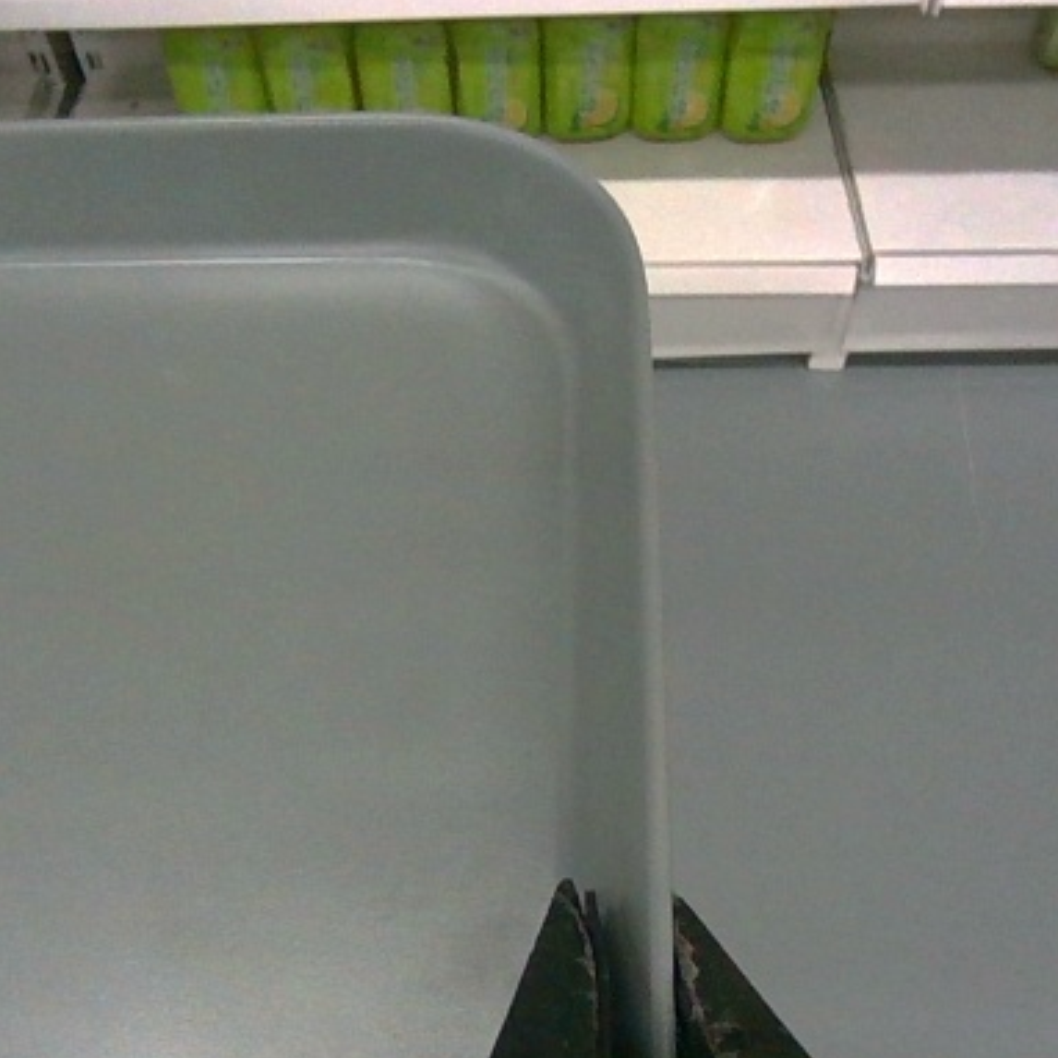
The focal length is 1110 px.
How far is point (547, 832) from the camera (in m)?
0.109
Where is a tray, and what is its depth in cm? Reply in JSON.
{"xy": [131, 599], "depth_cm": 12.9}
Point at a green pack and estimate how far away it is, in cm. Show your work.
Location: (679, 51)
Edge pixels: (636, 75), (722, 78)
Size in the image = sqrt((722 - 636)**2 + (78 - 75)**2) = 86 px
Physical size ~ 9.1 cm
Distance = focal length * physical size / size in the image = 1110 * 9.1 / 86 = 117.5 cm
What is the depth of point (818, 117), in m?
1.253
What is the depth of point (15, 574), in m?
0.131
